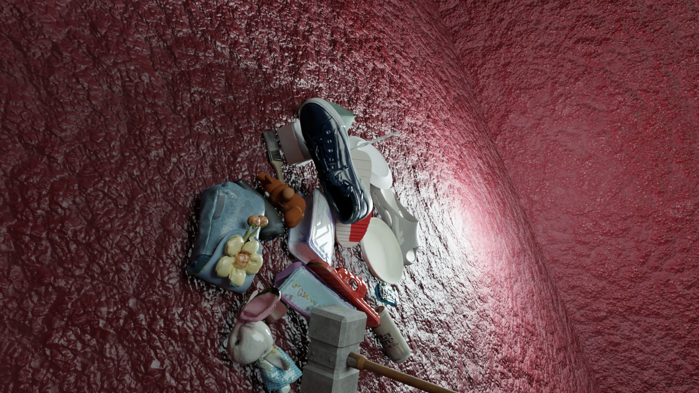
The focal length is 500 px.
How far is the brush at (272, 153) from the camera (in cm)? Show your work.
Edges: (267, 131), (282, 183)
Real span across the line of sight ≈ 12.1 cm
Apparent span = √((282 - 267)² + (183 - 131)²) = 54 px
Distance = focal length · real span / apparent span = 500 · 12.1 / 54 = 112.0 cm
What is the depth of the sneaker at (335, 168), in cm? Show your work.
Edges: (312, 98), (357, 221)
Real span across the line of sight ≈ 28.6 cm
Apparent span = √((357 - 312)² + (221 - 98)²) = 131 px
Distance = focal length · real span / apparent span = 500 · 28.6 / 131 = 109.2 cm
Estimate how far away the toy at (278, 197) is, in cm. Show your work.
Edges: (260, 172), (296, 225)
Real span across the line of sight ≈ 13.2 cm
Apparent span = √((296 - 260)² + (225 - 172)²) = 64 px
Distance = focal length · real span / apparent span = 500 · 13.2 / 64 = 103.1 cm
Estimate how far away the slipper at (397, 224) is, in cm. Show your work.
Edges: (372, 184), (411, 264)
Real span across the line of sight ≈ 25.4 cm
Apparent span = √((411 - 372)² + (264 - 184)²) = 89 px
Distance = focal length · real span / apparent span = 500 · 25.4 / 89 = 142.7 cm
